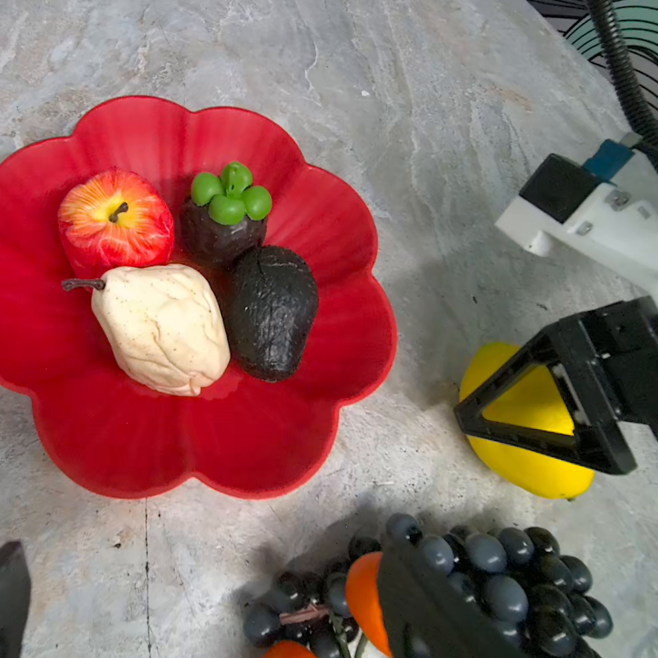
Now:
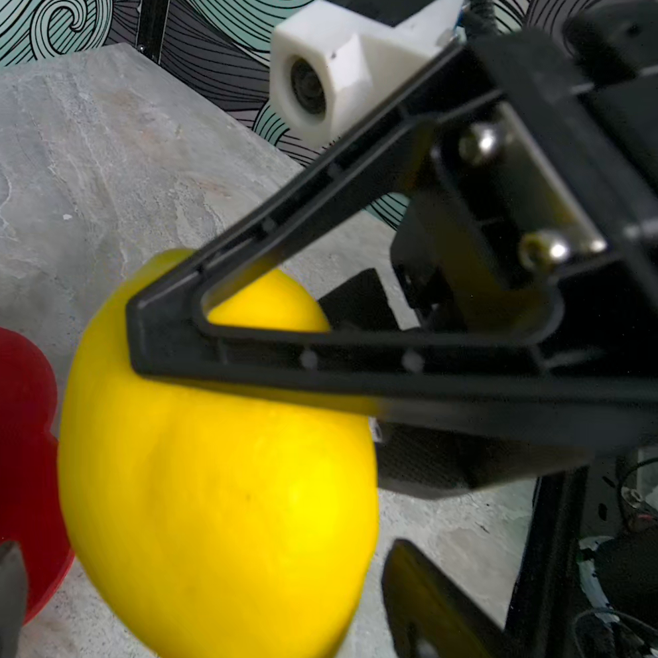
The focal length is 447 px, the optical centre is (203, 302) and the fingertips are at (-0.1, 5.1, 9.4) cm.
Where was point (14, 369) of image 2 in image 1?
[336, 213]
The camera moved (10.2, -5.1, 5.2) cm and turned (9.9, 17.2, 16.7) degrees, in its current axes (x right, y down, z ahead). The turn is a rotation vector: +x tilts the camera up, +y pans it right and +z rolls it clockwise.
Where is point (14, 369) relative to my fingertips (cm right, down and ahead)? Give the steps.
Same point in image 1: (336, 213)
Lens distortion: small
Corrected for the turn = (336, 213) rotated by (-9.9, -17.2, -16.7) degrees = (180, 279)
Shift in x = 180 - 14 = 166 px
Pixels from centre = 180 - 203 = -23 px
Depth = (focal length × move right - pixels from centre × move ahead) / shift = (447 × 10.2 - (-23) × 5.2) / 166 = (4559.4 - (-119.6)) / 166 = 4679 / 166 = 28.2 cm
Right of the camera ≈ -11.9 cm
Down from the camera ≈ 3.9 cm
From the fingertips = (right, down, depth) - fingertips = (-11.9, 3.9, 28.2) - (-0.1, 5.1, 9.4) = (-11.8, -1.2, 18.8) cm
If I closed now, would that point be between the fingertips? no
